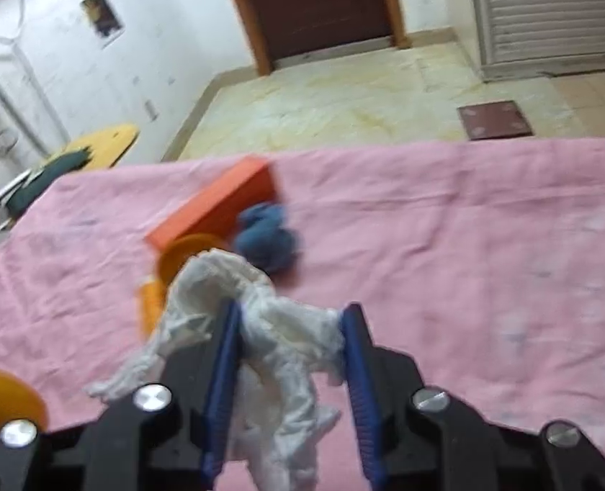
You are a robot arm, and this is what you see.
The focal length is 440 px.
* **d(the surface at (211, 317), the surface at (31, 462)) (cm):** 7
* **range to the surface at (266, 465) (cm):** 10
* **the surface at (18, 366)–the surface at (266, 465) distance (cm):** 23
